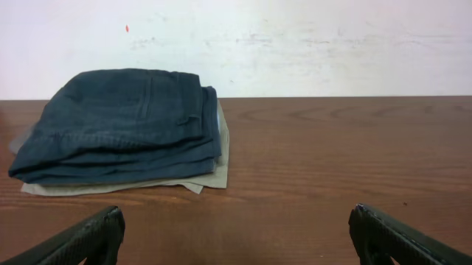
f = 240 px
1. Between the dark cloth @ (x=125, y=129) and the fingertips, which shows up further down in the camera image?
the fingertips
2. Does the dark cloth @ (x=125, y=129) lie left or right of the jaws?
left
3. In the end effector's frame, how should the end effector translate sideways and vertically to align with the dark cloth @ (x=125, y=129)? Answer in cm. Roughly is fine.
15 cm to the left / 7 cm down
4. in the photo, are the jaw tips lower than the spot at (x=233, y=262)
no
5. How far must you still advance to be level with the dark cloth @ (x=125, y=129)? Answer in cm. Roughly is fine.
23 cm
